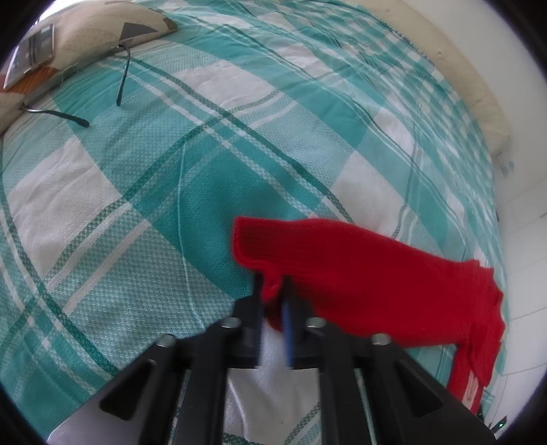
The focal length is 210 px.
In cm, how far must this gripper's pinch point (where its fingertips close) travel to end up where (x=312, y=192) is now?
6.6

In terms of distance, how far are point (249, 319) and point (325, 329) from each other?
31 millimetres

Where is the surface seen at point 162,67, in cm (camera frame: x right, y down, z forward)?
(-10.5, -15.5, 14.1)

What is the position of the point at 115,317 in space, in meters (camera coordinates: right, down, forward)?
(-0.075, 0.043, 0.074)

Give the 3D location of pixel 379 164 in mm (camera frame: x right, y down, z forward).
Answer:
(112, -65, 191)

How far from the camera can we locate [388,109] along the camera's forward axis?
270 millimetres

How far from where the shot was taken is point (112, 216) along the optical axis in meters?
0.090

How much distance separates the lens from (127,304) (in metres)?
0.080

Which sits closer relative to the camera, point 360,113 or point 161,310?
point 161,310

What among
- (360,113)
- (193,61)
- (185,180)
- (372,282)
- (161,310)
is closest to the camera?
(161,310)

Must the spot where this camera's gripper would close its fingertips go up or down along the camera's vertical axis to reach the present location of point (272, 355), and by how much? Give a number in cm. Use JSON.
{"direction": "down", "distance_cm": 3.3}

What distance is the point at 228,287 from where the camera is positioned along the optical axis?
0.107m

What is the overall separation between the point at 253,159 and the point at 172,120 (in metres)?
0.065

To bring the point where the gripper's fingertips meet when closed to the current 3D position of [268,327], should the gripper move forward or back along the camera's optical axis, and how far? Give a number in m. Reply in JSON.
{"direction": "back", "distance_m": 0.027}

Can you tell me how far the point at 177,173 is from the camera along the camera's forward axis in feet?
0.374

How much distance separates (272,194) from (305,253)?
0.137 feet

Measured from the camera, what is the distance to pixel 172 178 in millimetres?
112

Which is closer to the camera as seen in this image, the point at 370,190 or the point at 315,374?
the point at 315,374

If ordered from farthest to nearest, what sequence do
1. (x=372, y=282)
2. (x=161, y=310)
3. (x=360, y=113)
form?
(x=360, y=113)
(x=372, y=282)
(x=161, y=310)

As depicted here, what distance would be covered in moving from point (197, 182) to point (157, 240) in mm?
41

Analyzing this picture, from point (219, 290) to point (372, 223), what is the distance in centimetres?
12.7

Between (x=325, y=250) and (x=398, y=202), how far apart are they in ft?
0.377

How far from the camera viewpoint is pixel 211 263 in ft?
0.355

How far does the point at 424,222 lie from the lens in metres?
0.194

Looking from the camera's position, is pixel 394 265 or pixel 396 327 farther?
pixel 394 265

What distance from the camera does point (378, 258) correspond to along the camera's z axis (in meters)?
0.143

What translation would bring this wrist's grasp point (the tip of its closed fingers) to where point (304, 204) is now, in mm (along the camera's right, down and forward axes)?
(22, -50, 6)
